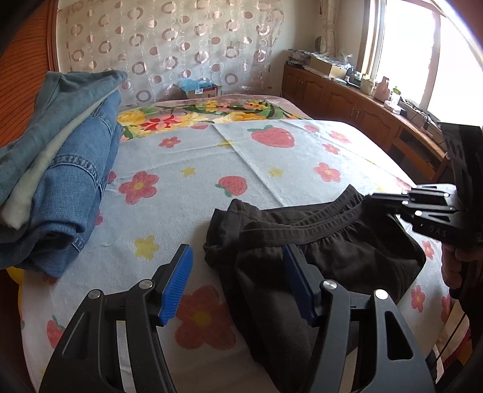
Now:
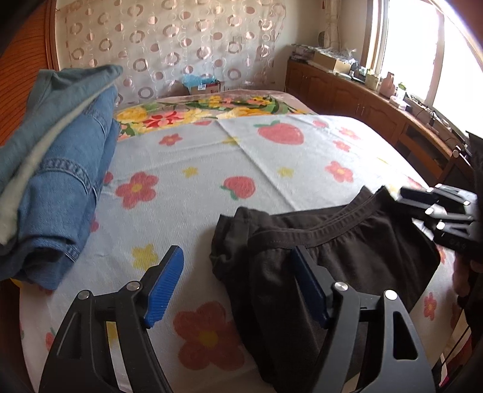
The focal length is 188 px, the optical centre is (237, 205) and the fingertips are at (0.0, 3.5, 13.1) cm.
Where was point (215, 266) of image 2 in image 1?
[208, 253]
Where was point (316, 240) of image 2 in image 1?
[306, 238]
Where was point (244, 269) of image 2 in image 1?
[235, 255]
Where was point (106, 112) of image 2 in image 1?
[112, 114]
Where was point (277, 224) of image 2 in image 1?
[266, 218]
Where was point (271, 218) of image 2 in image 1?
[261, 213]
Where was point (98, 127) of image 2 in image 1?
[105, 128]
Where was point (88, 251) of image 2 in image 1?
[92, 242]
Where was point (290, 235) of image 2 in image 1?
[281, 233]
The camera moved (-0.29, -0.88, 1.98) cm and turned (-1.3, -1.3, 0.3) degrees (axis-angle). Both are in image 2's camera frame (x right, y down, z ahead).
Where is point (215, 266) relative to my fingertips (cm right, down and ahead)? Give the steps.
Same point in image 1: (208, 253)
Lens distortion: small
Without the rotation = (208, 253) rotated by (1.3, 1.3, -0.3) degrees = (213, 248)
Disparity in y = 248 - 266 = -18 px
Pixels from centre = 248 - 205 = 43 px
Depth = (focal length * move down - pixels from centre * move ahead) / disparity = (188 * (-0.88) - 43 * 1.98) / (-18) = (-165.44 - 85.14) / (-18) = -250.58 / (-18) = 13.9 cm
Right of the camera: about -1.6 cm
Down from the camera: about 4.7 cm
Offset = (right, down, depth) - fingertips = (-1.6, 4.7, 13.9) - (0.0, 3.5, 13.1) = (-1.6, 1.2, 0.8) cm
Between the fingers? maybe
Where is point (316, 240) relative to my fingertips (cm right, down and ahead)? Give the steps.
Same point in image 1: (306, 238)
Lens distortion: too large to triangulate
Depth by eye: about 14.4 cm
Right of the camera: about 6.6 cm
Down from the camera: about 2.9 cm
Offset = (right, down, depth) - fingertips = (6.6, 2.9, 14.4) - (0.0, 3.5, 13.1) = (6.6, -0.6, 1.3) cm
Between the fingers? no
